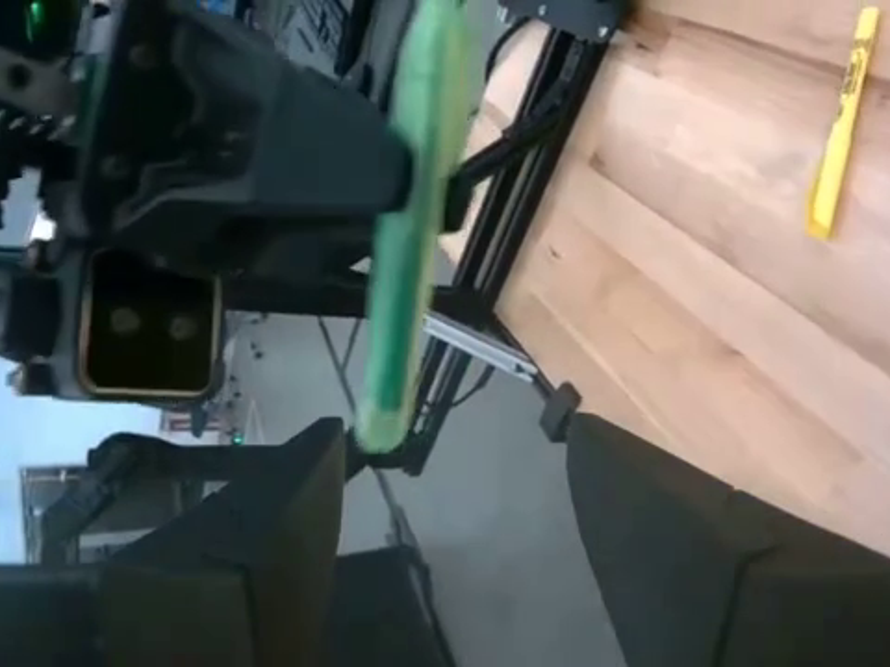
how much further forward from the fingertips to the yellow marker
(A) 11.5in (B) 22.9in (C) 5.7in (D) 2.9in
(A) 11.5in
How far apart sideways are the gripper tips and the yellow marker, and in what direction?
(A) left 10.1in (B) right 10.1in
(B) right 10.1in
